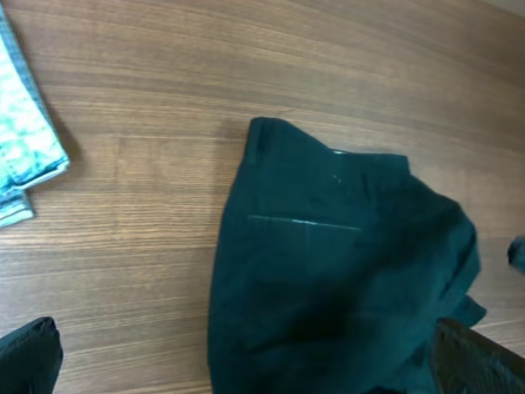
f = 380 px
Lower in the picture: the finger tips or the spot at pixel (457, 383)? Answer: The spot at pixel (457, 383) is lower in the picture.
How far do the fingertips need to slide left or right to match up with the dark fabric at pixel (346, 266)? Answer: It comes to 10.9 cm to the right.
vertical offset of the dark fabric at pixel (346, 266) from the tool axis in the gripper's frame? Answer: Move 18.0 cm down.
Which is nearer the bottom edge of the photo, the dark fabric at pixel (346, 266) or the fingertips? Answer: The fingertips are closer to the bottom edge than the dark fabric at pixel (346, 266).
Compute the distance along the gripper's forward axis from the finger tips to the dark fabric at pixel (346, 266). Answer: Estimated 28.0 cm.
